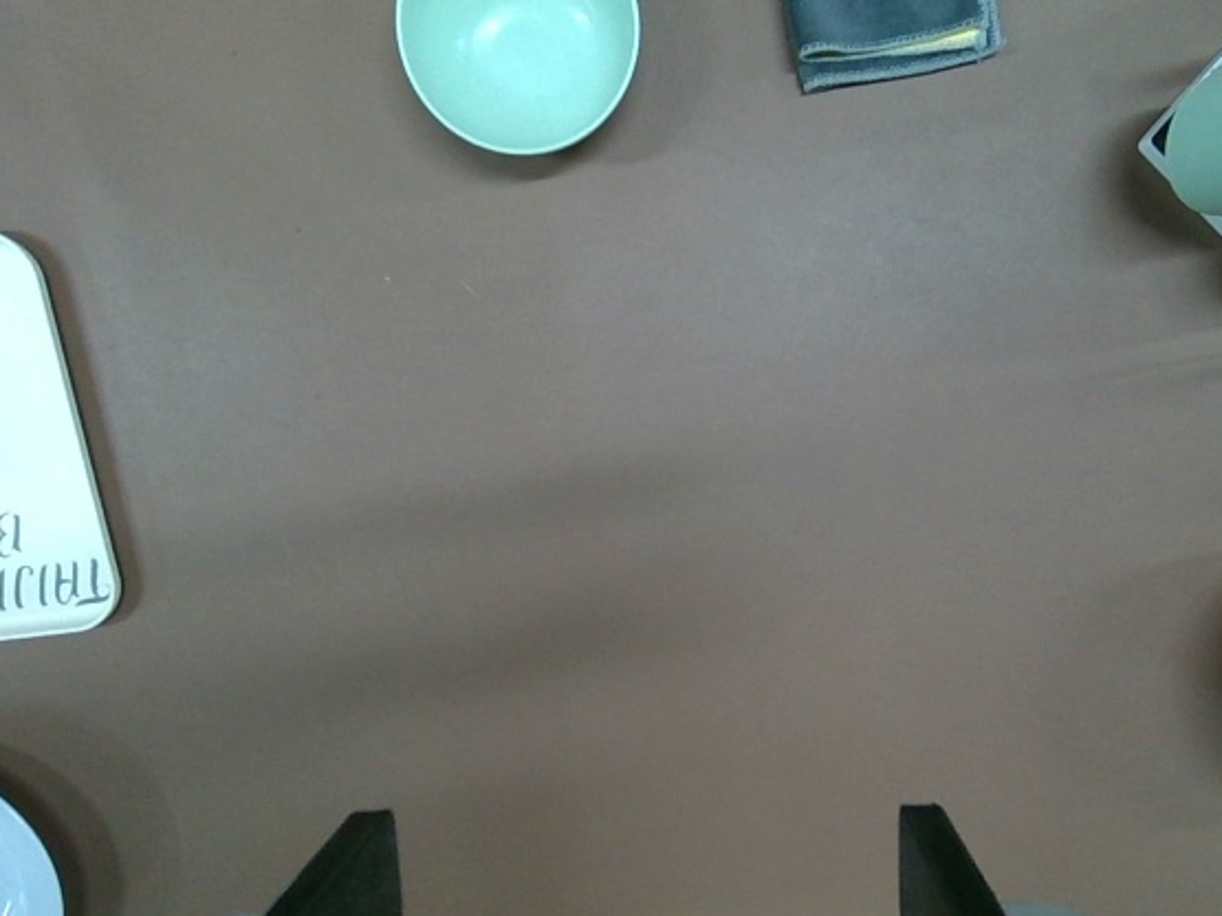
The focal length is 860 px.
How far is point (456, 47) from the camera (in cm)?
50.8
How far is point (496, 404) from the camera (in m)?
0.56
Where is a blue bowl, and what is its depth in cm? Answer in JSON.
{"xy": [518, 60], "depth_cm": 51.5}
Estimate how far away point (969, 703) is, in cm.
59.3
